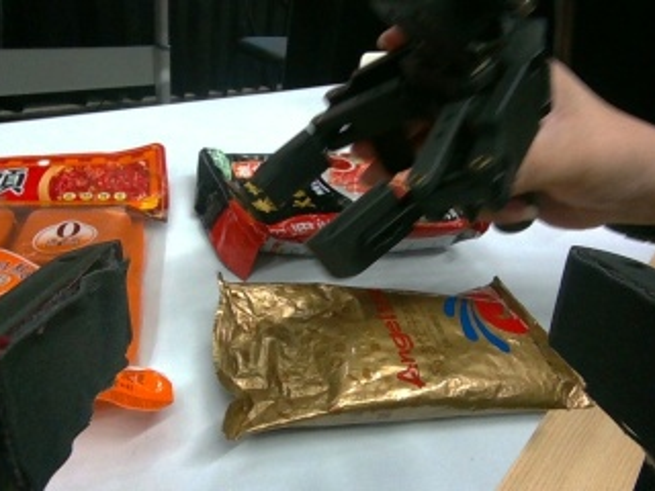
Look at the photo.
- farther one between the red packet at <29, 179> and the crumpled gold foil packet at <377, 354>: red packet
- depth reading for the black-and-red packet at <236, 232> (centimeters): 29
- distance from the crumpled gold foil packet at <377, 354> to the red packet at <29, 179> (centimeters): 28
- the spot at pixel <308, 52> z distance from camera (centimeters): 143
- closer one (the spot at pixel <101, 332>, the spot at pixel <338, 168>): spot at pixel <101, 332>
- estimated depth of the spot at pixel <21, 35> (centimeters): 161
